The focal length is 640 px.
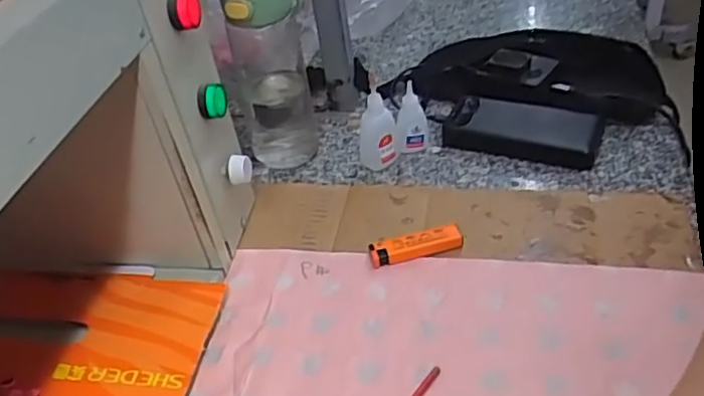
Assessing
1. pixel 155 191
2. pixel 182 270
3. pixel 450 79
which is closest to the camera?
pixel 155 191

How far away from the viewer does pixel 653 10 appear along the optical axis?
69.92 inches

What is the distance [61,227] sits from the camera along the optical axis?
21.01 inches

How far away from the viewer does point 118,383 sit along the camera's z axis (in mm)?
474

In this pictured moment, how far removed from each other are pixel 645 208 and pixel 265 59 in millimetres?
505

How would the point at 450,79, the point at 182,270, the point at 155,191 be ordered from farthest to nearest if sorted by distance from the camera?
1. the point at 450,79
2. the point at 182,270
3. the point at 155,191

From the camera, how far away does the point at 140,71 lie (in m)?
0.435

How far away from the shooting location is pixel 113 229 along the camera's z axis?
0.539 meters

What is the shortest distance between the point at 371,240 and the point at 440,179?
0.353 ft

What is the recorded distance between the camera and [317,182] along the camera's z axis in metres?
0.670

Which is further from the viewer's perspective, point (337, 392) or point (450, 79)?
point (450, 79)

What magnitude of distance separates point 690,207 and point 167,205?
0.442 metres

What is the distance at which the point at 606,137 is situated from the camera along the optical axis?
643mm

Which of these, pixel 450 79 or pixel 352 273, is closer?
pixel 352 273

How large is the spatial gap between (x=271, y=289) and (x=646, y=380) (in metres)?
0.295

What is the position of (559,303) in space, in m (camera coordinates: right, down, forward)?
(0.160, 0.081, 0.491)

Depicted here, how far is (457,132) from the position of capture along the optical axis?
2.170ft

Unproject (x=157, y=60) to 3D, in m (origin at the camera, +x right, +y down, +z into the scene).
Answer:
(-0.138, -0.097, 0.451)

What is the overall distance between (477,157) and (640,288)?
220 mm

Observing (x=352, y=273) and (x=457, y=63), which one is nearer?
(x=352, y=273)

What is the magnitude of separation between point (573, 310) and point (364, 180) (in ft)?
0.837

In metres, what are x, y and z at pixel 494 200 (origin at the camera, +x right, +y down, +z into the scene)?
(0.132, 0.002, 0.593)

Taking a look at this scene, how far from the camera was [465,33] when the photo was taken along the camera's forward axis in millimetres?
859
